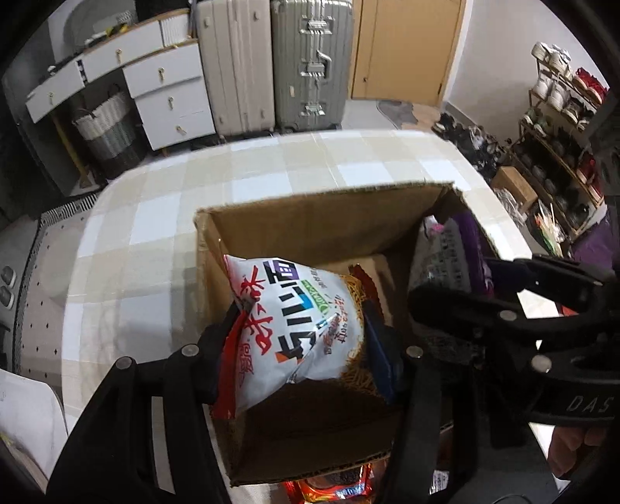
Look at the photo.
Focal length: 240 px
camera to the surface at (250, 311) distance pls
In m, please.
0.105
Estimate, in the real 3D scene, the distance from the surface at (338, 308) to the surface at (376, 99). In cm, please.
220.0
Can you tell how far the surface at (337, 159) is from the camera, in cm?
38.3
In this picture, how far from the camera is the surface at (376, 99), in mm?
1760
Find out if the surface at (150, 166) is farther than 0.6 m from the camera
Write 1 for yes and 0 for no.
0
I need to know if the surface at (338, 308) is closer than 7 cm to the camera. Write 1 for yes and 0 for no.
0
